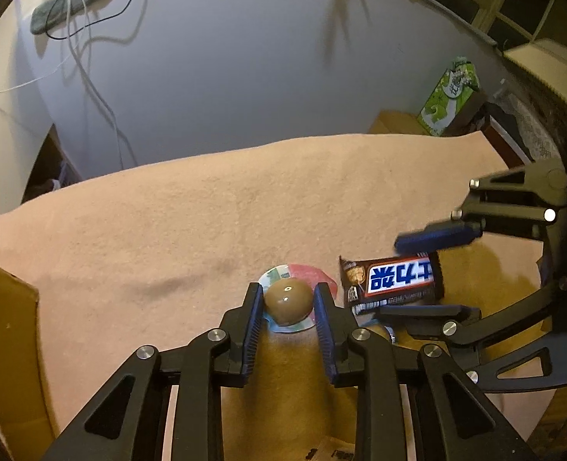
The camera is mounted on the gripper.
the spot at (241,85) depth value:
48.4 centimetres
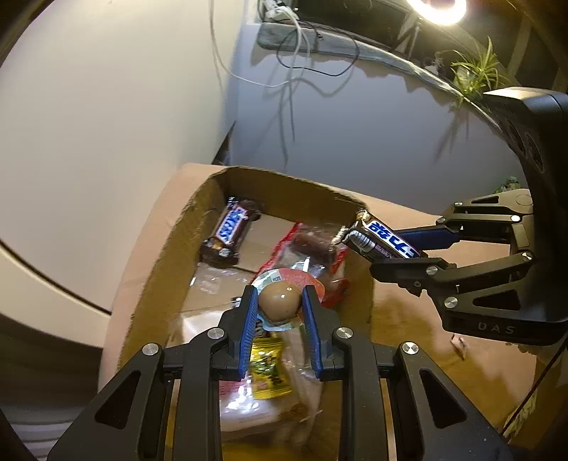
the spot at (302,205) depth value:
24.0 centimetres
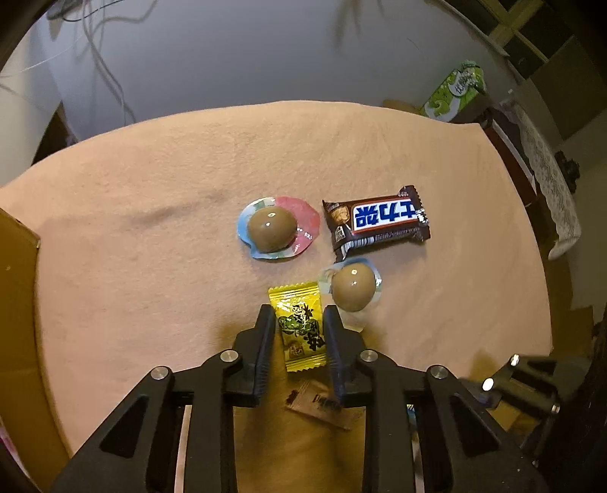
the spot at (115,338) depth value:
9.5 centimetres
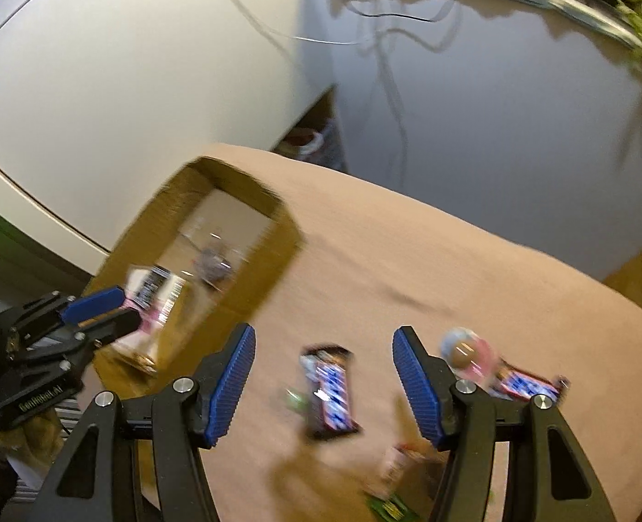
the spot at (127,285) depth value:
27.4 centimetres
